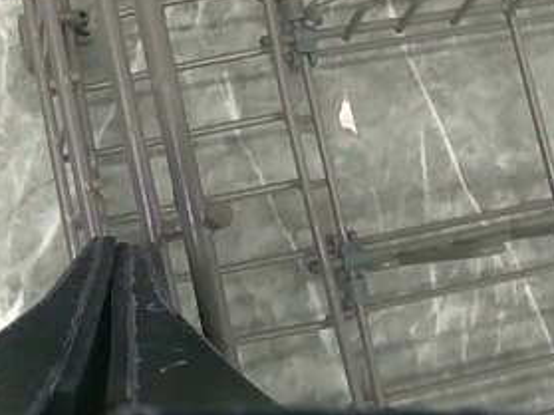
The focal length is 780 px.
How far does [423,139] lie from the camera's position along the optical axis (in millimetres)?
412

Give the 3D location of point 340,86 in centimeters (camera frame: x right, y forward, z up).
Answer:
(3.1, 40.2, 6.2)

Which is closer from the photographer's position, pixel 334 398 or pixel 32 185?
pixel 32 185

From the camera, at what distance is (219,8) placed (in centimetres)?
38.8

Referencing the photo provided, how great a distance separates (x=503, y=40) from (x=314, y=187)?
0.14 meters

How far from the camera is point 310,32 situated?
1.297 feet

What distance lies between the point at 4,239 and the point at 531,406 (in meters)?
0.27

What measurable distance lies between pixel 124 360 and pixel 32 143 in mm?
285

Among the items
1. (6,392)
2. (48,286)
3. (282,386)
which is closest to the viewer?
(6,392)

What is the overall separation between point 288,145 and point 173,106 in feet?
0.79

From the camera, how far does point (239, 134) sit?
0.38 metres

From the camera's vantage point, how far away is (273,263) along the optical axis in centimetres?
38.0

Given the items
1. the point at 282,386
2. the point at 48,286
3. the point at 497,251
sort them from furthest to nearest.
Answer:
1. the point at 497,251
2. the point at 282,386
3. the point at 48,286

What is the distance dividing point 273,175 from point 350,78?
66 millimetres

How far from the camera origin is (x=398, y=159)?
1.332 feet

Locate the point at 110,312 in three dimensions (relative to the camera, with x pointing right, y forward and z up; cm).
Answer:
(-2.3, 10.7, -1.5)

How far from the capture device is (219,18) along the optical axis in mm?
388

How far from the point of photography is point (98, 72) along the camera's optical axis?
36.3cm

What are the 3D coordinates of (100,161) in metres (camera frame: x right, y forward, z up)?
(-0.083, 0.359, 0.021)

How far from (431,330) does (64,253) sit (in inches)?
7.18

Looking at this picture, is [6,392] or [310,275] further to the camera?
[310,275]

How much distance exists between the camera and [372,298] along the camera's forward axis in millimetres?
393
